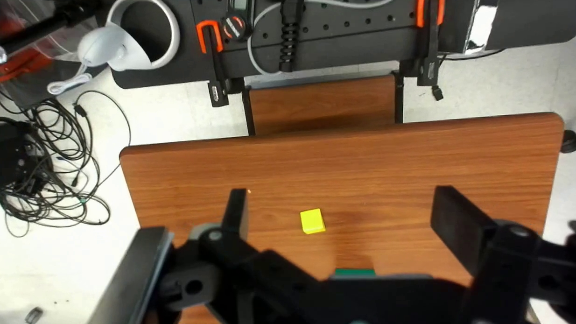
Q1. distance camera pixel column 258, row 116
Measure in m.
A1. 1.185

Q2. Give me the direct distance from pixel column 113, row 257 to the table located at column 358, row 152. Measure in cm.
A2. 162.7

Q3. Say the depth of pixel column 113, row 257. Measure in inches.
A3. 66.4

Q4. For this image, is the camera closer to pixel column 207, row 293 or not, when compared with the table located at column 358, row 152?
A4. Yes.

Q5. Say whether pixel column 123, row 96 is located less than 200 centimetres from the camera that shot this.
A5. Yes.

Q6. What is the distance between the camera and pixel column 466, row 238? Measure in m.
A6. 0.134

